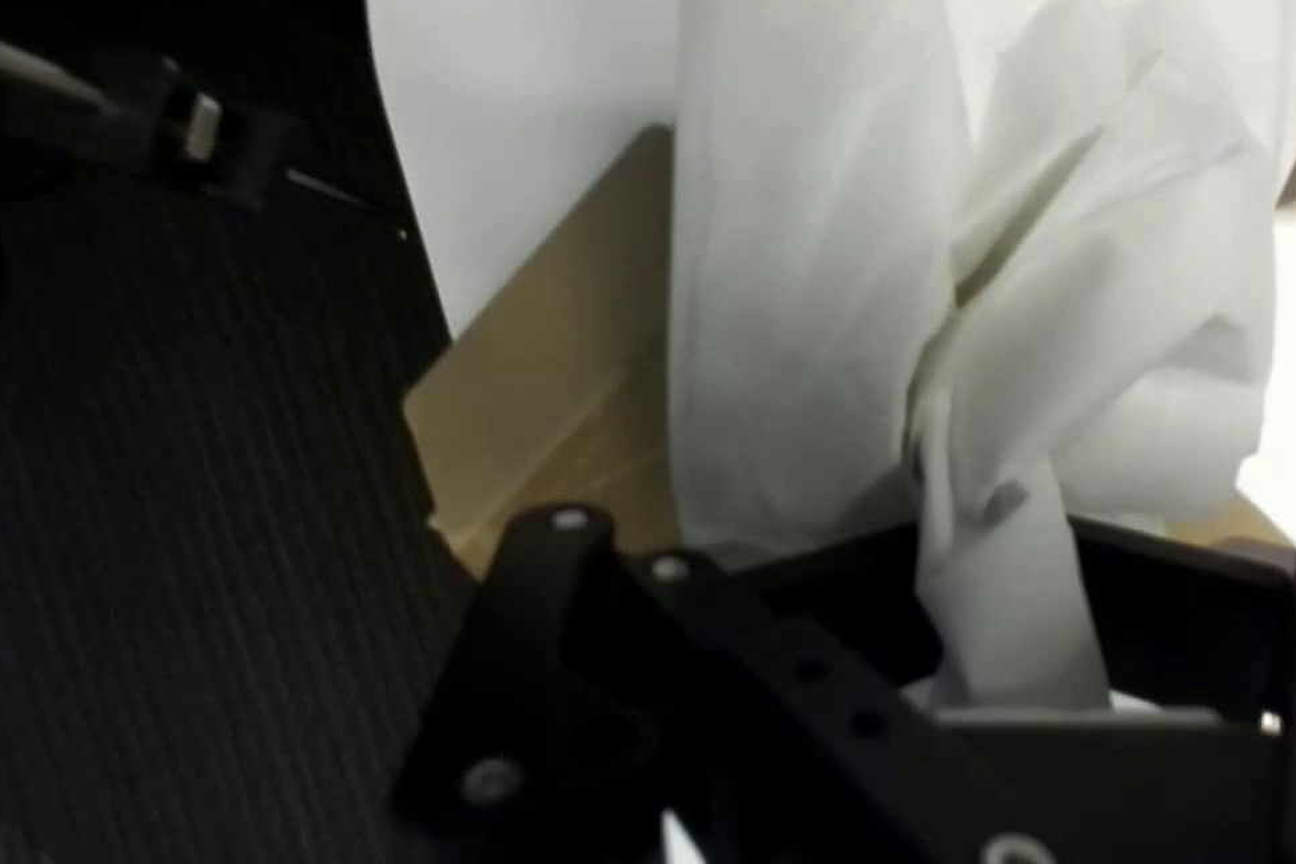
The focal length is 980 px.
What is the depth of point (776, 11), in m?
0.122
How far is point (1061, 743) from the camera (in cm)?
9.0
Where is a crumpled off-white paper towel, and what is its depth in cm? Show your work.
Position in the image: (1079, 302)
Opposite edges: (669, 293), (1274, 308)
Span in pixels = √((1274 - 669)² + (308 - 293)²) = 605 px
Real span ≈ 8.2 cm
Distance from the camera = focal length · real span / span in pixels = 980 · 8.2 / 605 = 13.3 cm
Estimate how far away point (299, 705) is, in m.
1.113
